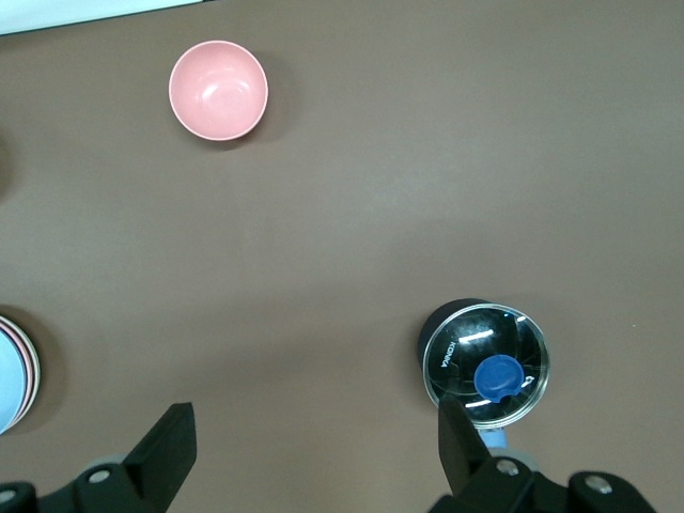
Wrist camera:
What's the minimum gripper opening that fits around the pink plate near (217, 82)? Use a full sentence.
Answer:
To fit around the pink plate near (217, 82), the fingers should spread 13.6 cm.
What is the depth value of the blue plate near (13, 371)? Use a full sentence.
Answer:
Measured from the camera, the blue plate near (13, 371) is 59.8 cm away.
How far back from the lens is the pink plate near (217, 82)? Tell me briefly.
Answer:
The depth of the pink plate near (217, 82) is 60.1 cm.
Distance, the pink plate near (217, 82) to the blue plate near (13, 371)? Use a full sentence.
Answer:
Measured in 3D, the distance from the pink plate near (217, 82) to the blue plate near (13, 371) is 51.6 cm.
